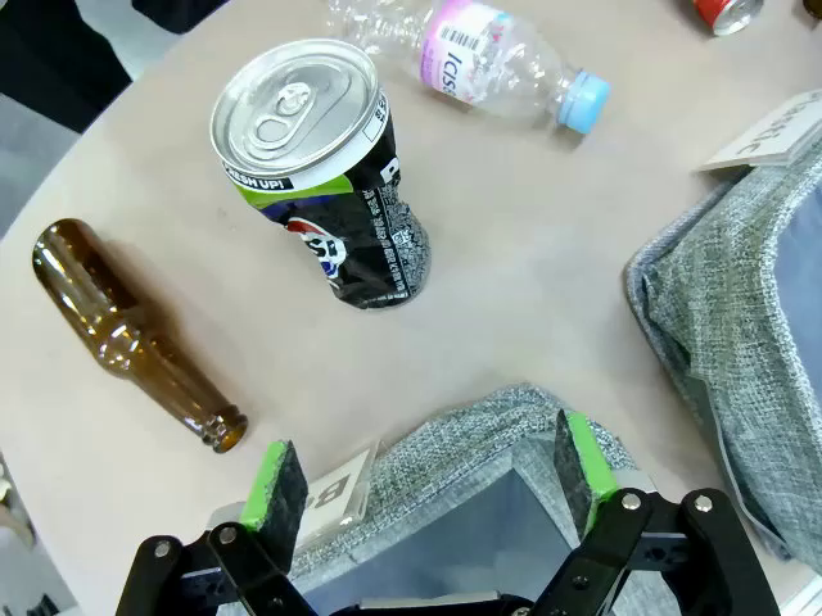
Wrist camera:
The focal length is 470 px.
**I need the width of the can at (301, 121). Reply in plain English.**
The true width of the can at (301, 121) is 4.9 centimeters.

